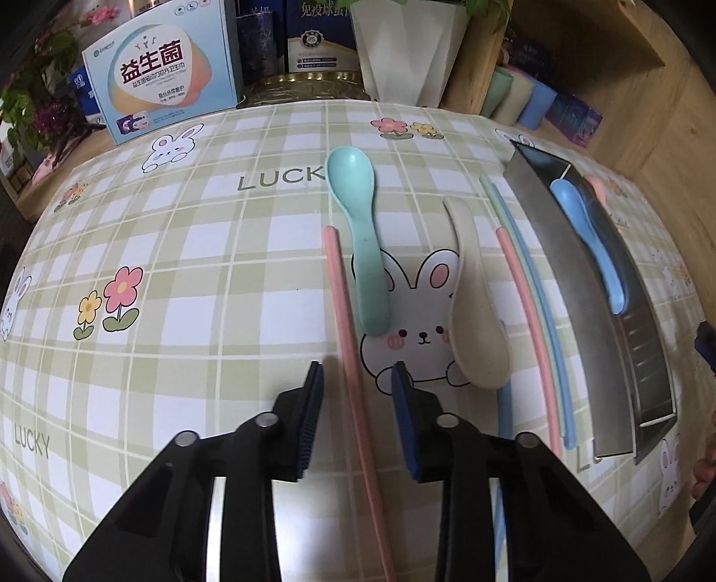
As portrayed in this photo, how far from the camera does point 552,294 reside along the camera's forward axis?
170mm

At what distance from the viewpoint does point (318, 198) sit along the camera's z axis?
195 mm

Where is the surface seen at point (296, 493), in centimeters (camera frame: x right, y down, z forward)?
(-2.8, 9.3, 10.5)

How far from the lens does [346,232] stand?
0.180 m

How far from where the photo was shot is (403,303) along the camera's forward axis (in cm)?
15.8

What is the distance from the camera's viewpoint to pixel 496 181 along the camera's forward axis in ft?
0.757

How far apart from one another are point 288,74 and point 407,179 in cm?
46.0

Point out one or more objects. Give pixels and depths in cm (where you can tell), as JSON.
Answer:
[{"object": "teal spoon", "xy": [358, 233], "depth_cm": 15.6}, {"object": "probiotic box", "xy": [161, 76]}, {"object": "metal tray", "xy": [537, 202], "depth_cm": 18.7}, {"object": "long pink chopstick", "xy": [345, 323], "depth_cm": 14.9}, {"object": "blue spoon", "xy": [591, 242]}, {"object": "white vase", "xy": [403, 45]}]

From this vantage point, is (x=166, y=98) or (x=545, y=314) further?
(x=166, y=98)

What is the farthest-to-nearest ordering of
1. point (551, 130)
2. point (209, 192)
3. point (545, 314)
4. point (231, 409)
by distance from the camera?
point (551, 130), point (209, 192), point (545, 314), point (231, 409)

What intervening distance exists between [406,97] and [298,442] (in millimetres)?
423

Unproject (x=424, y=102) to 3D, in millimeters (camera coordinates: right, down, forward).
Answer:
(103, -293, 330)

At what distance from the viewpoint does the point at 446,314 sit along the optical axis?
156 millimetres

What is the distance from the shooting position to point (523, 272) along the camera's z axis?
0.563 ft

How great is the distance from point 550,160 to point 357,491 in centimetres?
33.2

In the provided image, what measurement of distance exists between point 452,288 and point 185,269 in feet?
0.574

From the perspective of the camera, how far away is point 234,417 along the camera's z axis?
120 mm

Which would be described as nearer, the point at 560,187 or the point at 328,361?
the point at 328,361
